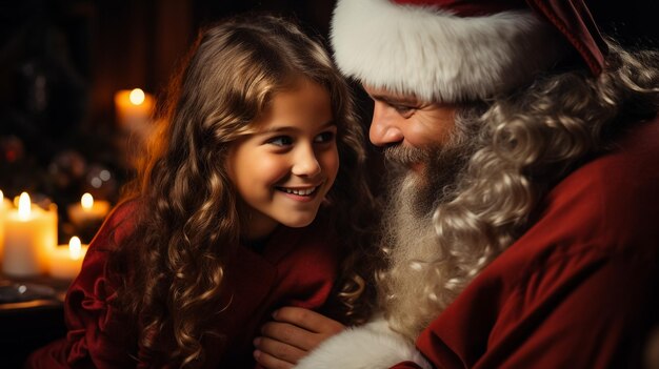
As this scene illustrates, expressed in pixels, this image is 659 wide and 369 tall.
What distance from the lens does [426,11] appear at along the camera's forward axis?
1.51m

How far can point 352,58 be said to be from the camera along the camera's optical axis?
62.4 inches

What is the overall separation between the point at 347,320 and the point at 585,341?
29.1 inches

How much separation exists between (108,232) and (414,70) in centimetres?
87

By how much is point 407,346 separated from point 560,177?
1.59 feet

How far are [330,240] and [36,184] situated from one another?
143 cm

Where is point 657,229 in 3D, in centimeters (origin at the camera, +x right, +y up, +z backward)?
(55, -8, -132)

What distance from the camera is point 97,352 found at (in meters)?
1.78

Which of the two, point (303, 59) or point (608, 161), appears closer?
point (608, 161)

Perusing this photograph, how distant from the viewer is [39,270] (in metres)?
2.31

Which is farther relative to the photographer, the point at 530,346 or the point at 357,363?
the point at 357,363

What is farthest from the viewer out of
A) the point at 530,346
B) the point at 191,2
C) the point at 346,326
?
the point at 191,2

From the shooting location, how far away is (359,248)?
6.38 ft

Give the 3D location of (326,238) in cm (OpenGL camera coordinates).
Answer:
(-1, -13, -194)

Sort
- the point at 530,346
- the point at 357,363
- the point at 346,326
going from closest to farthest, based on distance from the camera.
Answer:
the point at 530,346 → the point at 357,363 → the point at 346,326

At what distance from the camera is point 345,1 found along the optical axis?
168 centimetres

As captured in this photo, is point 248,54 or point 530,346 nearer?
point 530,346

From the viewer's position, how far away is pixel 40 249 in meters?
2.31

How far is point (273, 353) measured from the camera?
1.80 m

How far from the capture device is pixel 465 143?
62.1 inches

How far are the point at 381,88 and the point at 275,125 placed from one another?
0.26 m

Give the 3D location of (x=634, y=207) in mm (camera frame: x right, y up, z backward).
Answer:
(511, -39, -1313)

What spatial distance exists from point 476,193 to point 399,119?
0.75 ft
